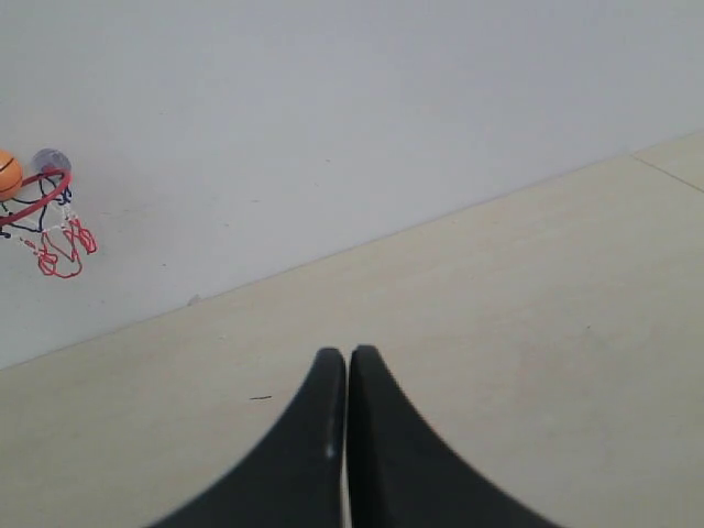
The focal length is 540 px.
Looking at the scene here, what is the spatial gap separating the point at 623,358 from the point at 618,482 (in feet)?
0.356

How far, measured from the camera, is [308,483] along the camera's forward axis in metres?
0.068

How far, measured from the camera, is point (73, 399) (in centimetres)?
62.3

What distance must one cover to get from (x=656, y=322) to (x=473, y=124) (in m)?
0.320

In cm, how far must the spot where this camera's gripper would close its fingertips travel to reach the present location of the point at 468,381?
33.5

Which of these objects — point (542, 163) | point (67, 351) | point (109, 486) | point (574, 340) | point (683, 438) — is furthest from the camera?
point (67, 351)

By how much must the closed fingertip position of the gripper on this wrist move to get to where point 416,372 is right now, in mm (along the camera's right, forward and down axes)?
(57, 340, 78)

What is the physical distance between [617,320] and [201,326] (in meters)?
0.465

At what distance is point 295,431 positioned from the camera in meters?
0.081

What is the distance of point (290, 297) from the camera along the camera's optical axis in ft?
2.157

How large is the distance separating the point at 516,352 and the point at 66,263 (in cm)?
54.7

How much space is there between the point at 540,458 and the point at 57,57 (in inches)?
23.22

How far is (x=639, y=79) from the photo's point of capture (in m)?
0.648

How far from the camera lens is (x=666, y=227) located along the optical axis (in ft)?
1.739

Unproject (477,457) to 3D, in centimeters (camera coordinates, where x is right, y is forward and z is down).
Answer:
(8.6, 36.6, 14.4)

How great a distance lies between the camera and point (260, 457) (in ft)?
0.245

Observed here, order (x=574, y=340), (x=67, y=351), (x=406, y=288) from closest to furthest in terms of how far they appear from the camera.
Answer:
(x=574, y=340), (x=406, y=288), (x=67, y=351)

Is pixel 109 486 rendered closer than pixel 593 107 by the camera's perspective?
Yes

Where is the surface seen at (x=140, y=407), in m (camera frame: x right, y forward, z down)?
(-0.215, 0.560, 0.169)

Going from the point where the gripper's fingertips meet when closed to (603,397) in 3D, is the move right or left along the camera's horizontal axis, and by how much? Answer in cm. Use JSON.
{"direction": "right", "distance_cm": 17.4}

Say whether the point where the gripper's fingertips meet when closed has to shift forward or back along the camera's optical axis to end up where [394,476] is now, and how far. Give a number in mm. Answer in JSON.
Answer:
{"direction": "back", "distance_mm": 50}

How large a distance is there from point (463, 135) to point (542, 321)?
0.278 metres

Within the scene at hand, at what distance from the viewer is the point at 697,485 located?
0.302 meters

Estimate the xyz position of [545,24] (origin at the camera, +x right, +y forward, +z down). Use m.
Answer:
(0.215, 0.605, -0.241)

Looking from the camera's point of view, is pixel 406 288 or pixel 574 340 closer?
pixel 574 340

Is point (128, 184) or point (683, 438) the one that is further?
point (128, 184)

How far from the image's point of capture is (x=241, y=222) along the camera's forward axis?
2.256 ft
